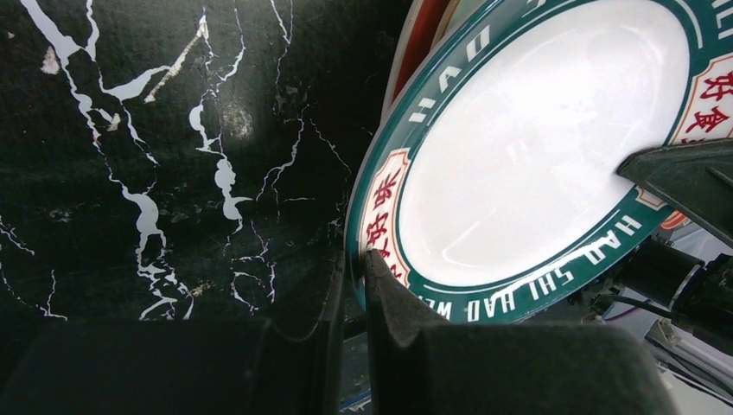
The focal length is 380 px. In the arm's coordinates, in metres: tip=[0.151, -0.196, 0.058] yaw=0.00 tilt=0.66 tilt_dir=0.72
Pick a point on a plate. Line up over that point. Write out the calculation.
Plate: at (564, 84)
Going straight down, the gripper lands at: (306, 209)
Offset right in the image: about 0.089 m
Offset up in the image: about 0.062 m
Image right, in the arm's axes = (cos(yaw), sin(yaw)) = (cos(0.00), sin(0.00)) = (1.000, 0.000)
Image up, in the arm's axes = (-sin(yaw), cos(yaw)) = (0.000, 1.000)
Move = offset right * image right + offset up * image up = 0.089 * (1.000, 0.000) + 0.062 * (0.000, 1.000) = (0.089, 0.062) m
Goal = tip + move = (0.151, -0.196) + (0.089, 0.062) = (0.240, -0.134) m
Distance to move = sqrt(0.089^2 + 0.062^2) = 0.108 m
Lined up to begin with (within 0.02 m)? 0.108 >= 0.02, so no
